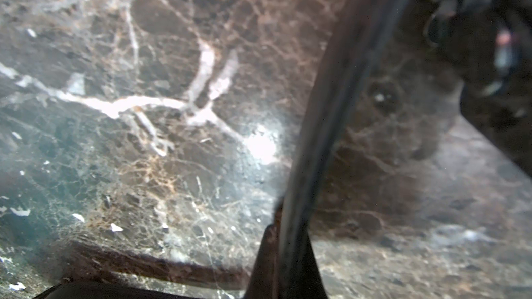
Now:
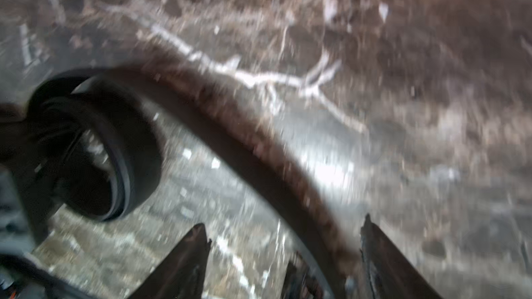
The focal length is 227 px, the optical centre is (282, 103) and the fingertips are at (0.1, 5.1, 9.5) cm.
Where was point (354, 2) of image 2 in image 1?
out of view
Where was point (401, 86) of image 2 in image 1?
[355, 89]
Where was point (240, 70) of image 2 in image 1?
[90, 96]
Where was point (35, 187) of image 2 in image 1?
out of view
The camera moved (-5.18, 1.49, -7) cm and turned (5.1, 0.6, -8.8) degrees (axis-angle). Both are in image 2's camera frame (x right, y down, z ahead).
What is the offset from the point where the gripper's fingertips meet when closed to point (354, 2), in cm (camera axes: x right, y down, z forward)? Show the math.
Match in image 1: out of view, so can't triangulate
Estimated depth ≈ 13.5 cm
Right of the camera ≈ 4.3 cm
Down from the camera ≈ -5.6 cm
From the fingertips = (right, down, depth) − fingertips = (4.3, -5.6, 13.5) − (0.1, 5.1, 9.5) = (4.2, -10.7, 4.0) cm
Between the fingers? no
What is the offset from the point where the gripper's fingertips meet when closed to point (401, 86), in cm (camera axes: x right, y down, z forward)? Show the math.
Match in image 1: (355, 89)
Lens distortion: small
With the camera's turn undone = (355, 89) rotated by (-5.1, -0.6, 8.8) degrees = (352, 120)
Parallax in x = 352 − 401 = -49 px
Pixels from centre = 352 − 282 = 70 px
Depth = (focal length × move right − pixels from centre × move ahead) / parallax = (227 × (-5.18) − 70 × (-7)) / (-49) = (-1175.86 − (-490)) / (-49) = -685.86 / (-49) = 14.0 cm
Right of the camera = (x − centre x) × depth / focal length = (401 − 282) × 14.0 / 227 = 7.3 cm
Down from the camera = (y − centre y) × depth / focal length = (86 − 103) × 14.0 / 227 = -1.0 cm
From the fingertips = (right, down, depth) − fingertips = (7.3, -1.0, 14.0) − (0.1, 5.1, 9.5) = (7.2, -6.1, 4.5) cm
Between the fingers? no
